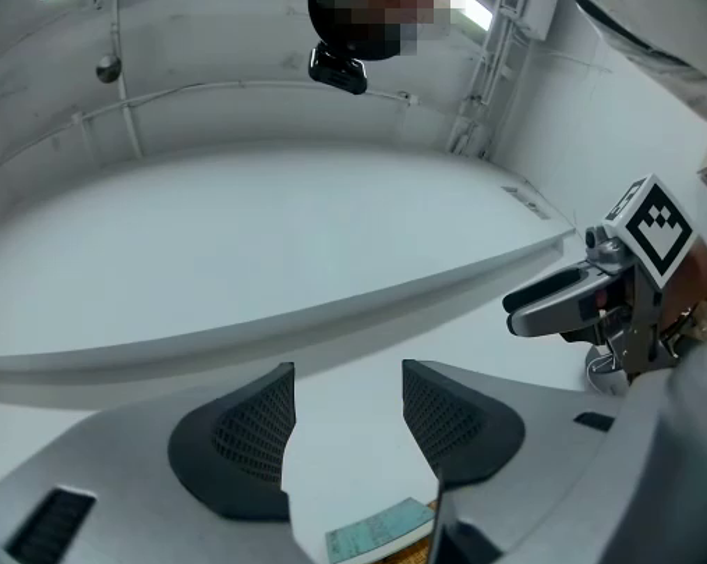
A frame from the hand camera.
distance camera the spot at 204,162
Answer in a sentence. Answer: In this image, the depth of the spot at 204,162 is roughly 1.049 metres.
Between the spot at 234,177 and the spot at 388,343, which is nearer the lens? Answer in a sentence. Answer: Comparing the spot at 388,343 and the spot at 234,177, the smaller distance from the camera belongs to the spot at 388,343.
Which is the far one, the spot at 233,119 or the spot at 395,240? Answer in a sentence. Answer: Measured from the camera, the farther of the spot at 233,119 and the spot at 395,240 is the spot at 233,119.
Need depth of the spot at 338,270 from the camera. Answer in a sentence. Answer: The spot at 338,270 appears at a camera distance of 0.698 metres.
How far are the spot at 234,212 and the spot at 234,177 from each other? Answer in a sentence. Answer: The Euclidean distance from the spot at 234,212 to the spot at 234,177 measures 0.360 metres.
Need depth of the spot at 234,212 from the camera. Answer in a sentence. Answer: The depth of the spot at 234,212 is 0.793 metres.
